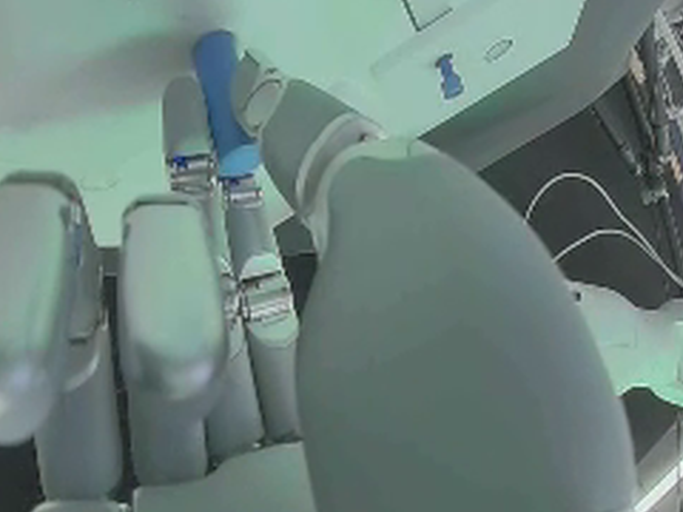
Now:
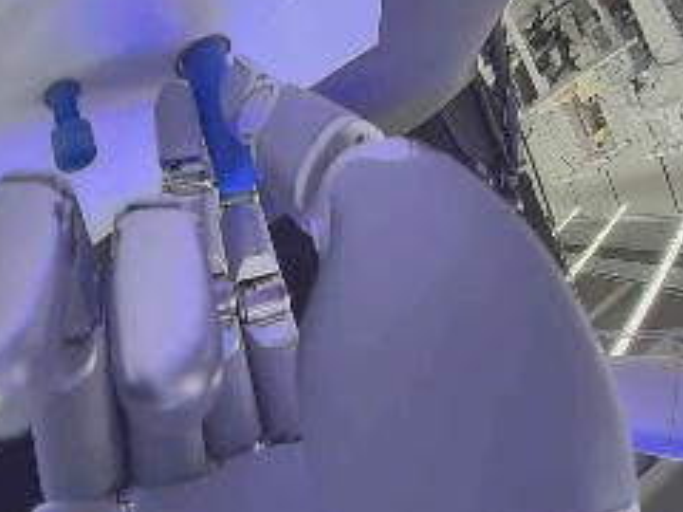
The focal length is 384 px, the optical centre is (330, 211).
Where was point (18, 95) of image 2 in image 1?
[427, 55]
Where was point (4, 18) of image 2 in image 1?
[448, 19]
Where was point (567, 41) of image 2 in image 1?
out of view
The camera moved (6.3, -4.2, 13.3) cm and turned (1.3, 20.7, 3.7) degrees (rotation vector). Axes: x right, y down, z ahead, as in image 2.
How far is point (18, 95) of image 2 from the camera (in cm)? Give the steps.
In image 1: (427, 55)
Lens distortion: too large to triangulate
Depth by eye ≈ 8.8 cm
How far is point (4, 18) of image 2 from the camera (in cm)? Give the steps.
In image 1: (448, 19)
Lens distortion: too large to triangulate
Depth by eye ≈ 6.6 cm
